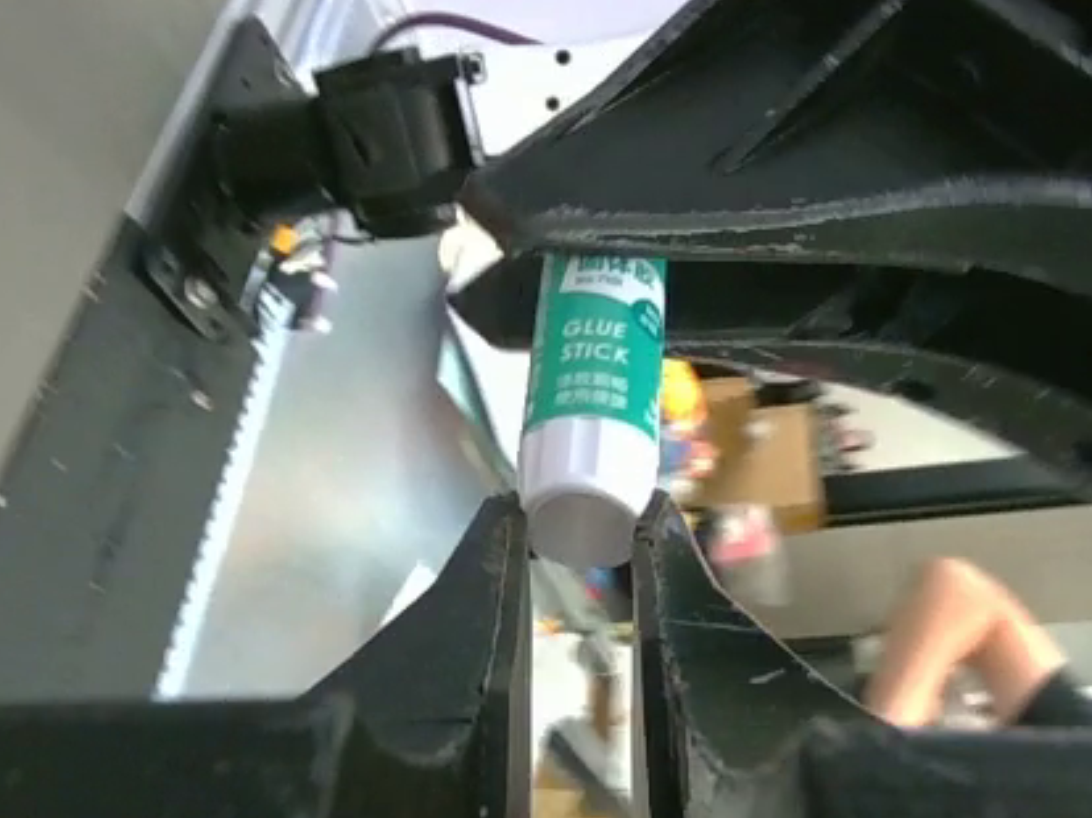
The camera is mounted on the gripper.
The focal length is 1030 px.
If you measured the glue stick at column 597, row 360 with a tape, what would you get along its longest side? Tell me briefly.
Answer:
close to 4.4 centimetres
open gripper how much for the glue stick at column 597, row 360? Tell me briefly.
Answer:
The glue stick at column 597, row 360: about 1.8 centimetres.
